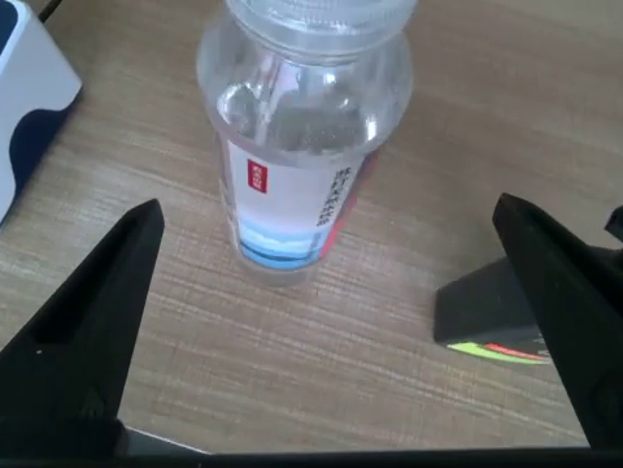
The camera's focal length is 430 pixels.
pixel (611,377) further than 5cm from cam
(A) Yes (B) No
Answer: (A)
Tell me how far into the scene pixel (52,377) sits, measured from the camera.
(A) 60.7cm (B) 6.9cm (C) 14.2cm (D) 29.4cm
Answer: (B)
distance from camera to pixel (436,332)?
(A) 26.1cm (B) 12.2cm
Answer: (A)
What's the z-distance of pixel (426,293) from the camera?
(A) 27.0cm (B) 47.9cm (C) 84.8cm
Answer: (A)
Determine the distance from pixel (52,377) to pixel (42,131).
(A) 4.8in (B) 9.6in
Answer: (B)
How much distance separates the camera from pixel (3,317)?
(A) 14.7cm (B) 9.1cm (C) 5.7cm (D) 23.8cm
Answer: (D)
